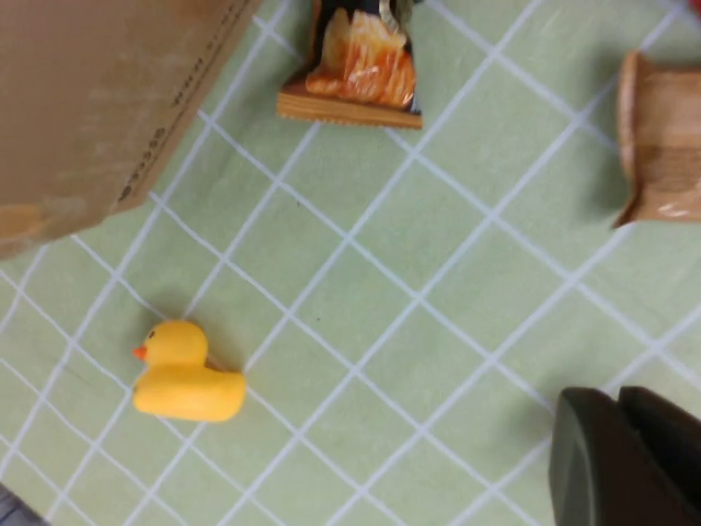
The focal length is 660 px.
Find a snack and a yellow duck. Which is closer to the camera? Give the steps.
Snack: pixel (658, 98), depth ≈ 22.1 cm
Yellow duck: pixel (176, 388), depth ≈ 30.2 cm
Comparison: 22.1 < 30.2
Closer to the camera: snack
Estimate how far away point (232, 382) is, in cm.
31.4
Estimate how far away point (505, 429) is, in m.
0.284
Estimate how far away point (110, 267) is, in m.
0.339
